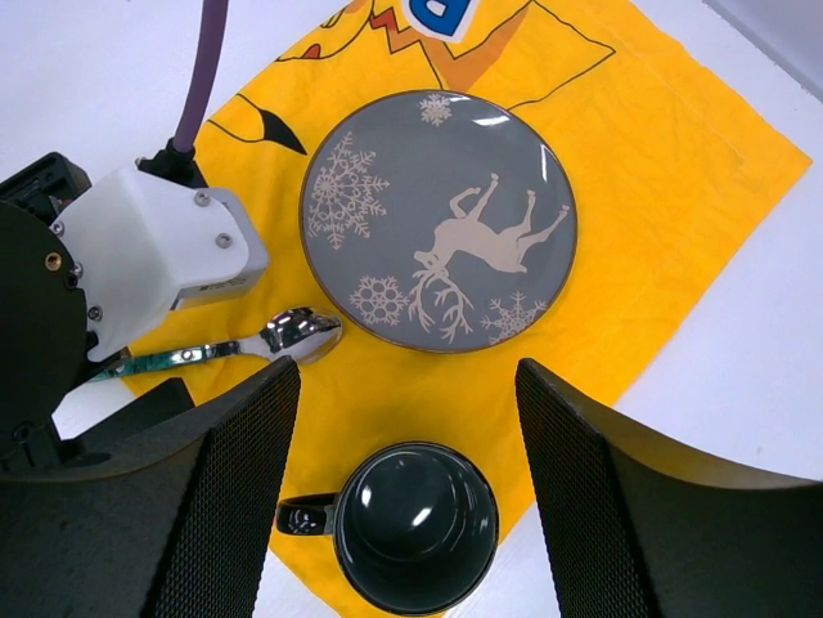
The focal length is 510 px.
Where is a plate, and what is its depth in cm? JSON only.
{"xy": [439, 215], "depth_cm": 39.9}
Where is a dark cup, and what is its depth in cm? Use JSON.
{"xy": [413, 527], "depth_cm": 34.1}
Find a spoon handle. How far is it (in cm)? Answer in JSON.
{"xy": [196, 354], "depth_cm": 35.1}
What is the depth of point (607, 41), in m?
0.459
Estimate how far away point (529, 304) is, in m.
0.378
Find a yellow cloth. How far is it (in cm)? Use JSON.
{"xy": [675, 168], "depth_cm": 43.5}
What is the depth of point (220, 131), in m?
0.396
